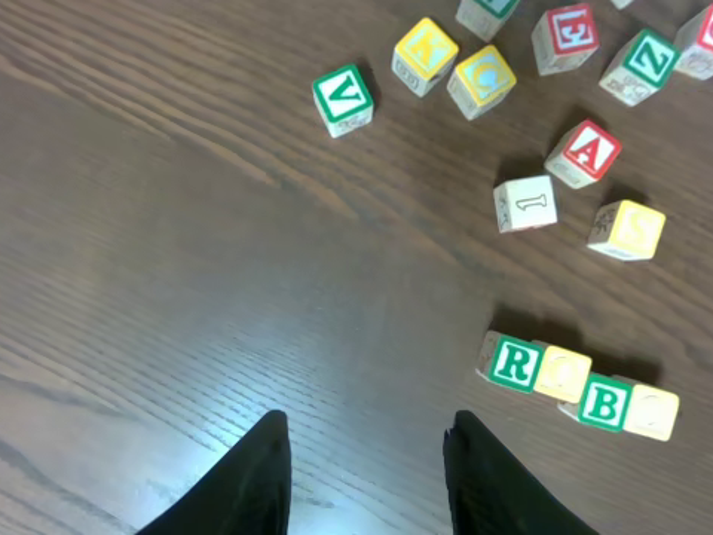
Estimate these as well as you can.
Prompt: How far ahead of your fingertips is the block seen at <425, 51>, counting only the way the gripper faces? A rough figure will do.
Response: 259 millimetres

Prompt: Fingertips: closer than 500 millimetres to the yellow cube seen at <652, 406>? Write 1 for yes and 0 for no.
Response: 1

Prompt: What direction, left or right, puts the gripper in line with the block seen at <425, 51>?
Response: right

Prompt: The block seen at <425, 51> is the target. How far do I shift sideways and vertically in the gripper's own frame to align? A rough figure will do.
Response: right: 38 millimetres; up: 61 millimetres

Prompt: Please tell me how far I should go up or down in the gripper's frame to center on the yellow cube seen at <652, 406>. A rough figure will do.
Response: down: 137 millimetres

